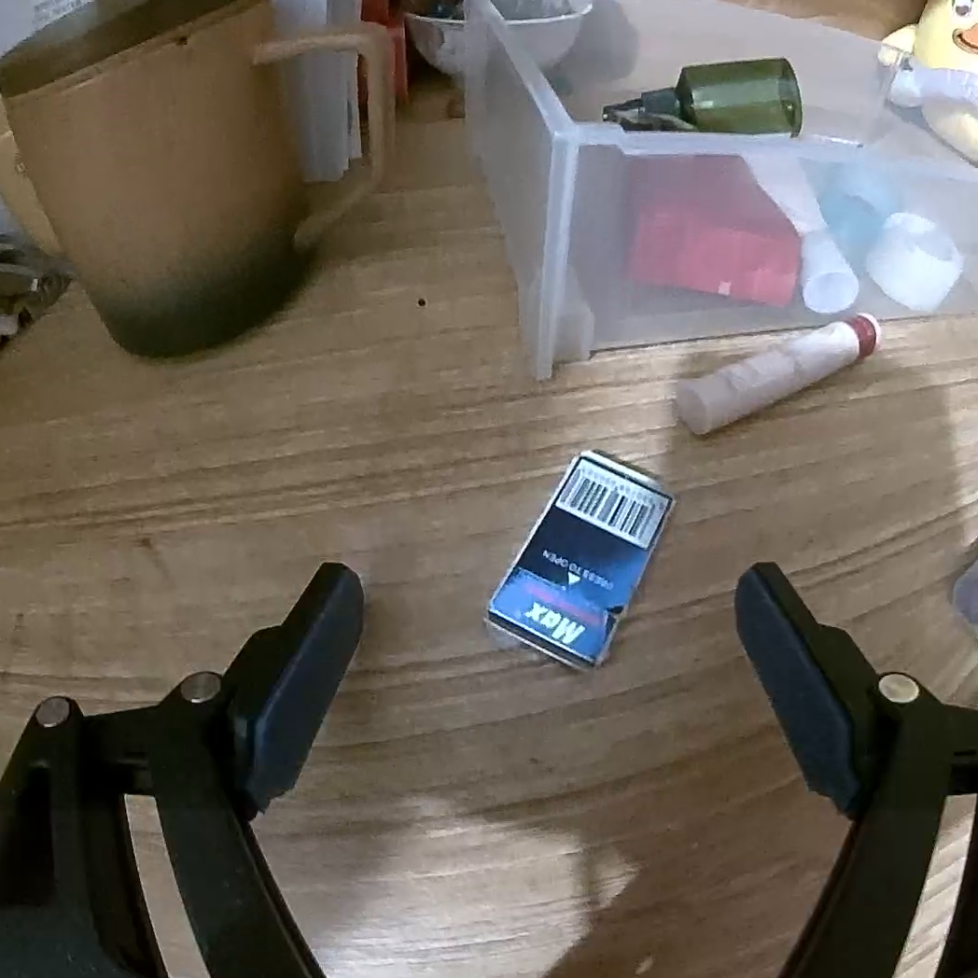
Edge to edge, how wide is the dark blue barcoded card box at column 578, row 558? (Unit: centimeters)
2.8 cm.
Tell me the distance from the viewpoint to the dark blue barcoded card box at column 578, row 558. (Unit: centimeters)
12.7 cm.
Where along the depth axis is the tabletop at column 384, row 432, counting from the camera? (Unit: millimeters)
152 mm.
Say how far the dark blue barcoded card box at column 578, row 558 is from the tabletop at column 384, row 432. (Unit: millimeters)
64 mm.
